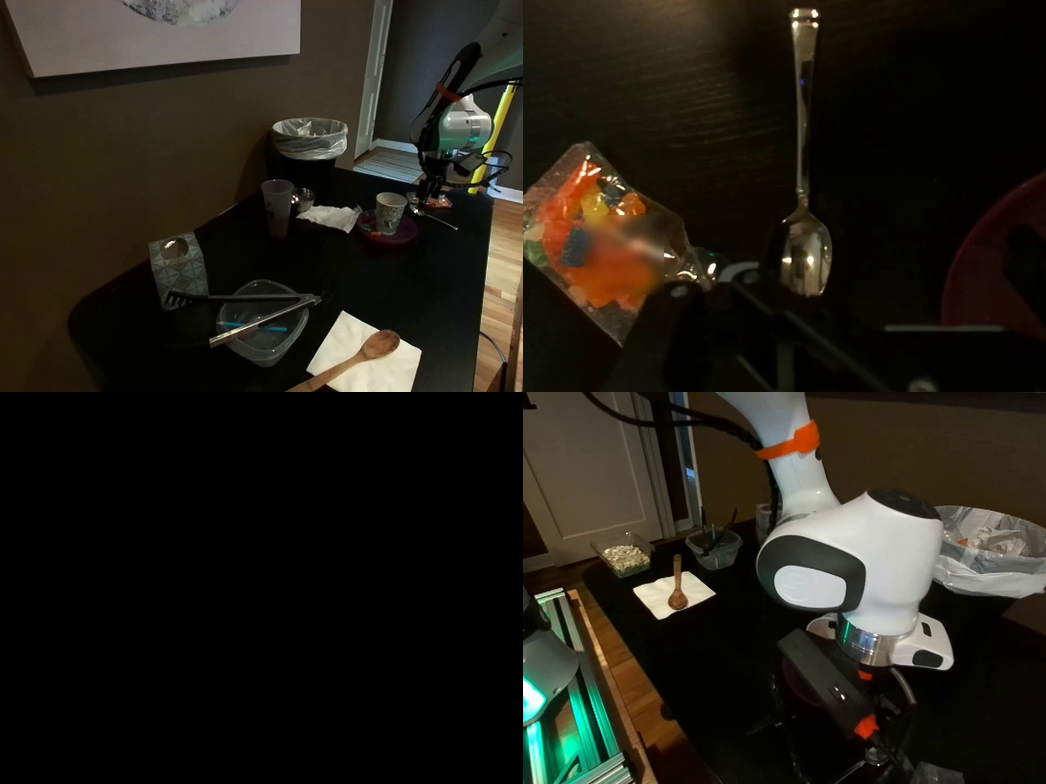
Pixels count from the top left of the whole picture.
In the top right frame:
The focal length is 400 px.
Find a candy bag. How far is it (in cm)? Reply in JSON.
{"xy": [595, 245], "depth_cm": 22.5}
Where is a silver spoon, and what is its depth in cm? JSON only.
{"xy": [803, 126], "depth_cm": 21.5}
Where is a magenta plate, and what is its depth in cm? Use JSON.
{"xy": [975, 261], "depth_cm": 23.0}
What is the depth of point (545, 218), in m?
0.219
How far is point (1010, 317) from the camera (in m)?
0.246
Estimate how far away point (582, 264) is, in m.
0.227
